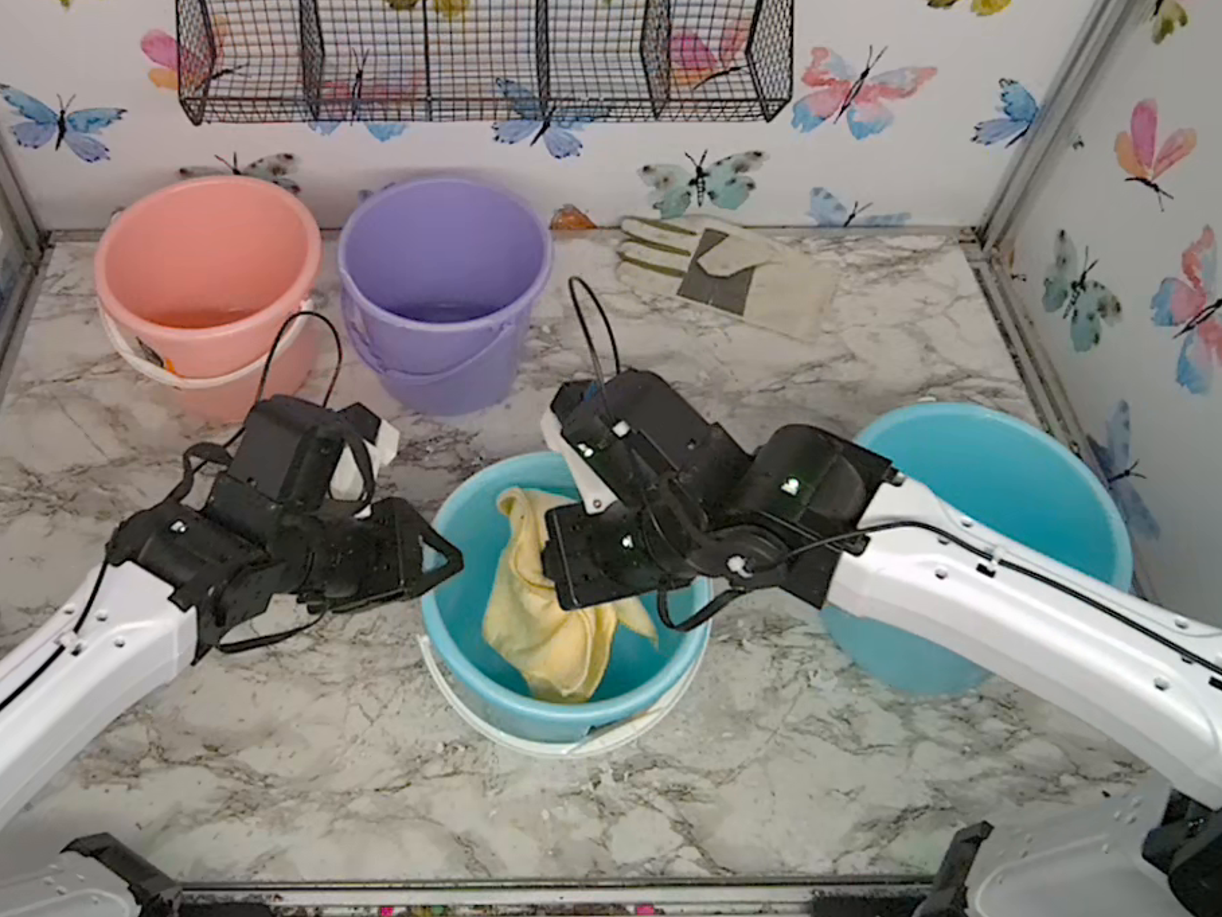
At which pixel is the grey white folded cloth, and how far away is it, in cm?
(731, 264), 119.7 cm
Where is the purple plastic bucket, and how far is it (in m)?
(442, 317), 0.916 m
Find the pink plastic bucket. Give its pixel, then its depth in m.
(214, 280), 0.958 m
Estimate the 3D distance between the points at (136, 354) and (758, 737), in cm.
66.6
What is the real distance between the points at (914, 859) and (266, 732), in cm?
53.6
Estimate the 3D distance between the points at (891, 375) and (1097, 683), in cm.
69.7
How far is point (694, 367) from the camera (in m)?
1.112
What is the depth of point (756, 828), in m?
0.818
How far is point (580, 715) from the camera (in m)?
0.691
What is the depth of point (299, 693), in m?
0.887
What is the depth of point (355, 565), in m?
0.687
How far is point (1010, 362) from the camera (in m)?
1.126
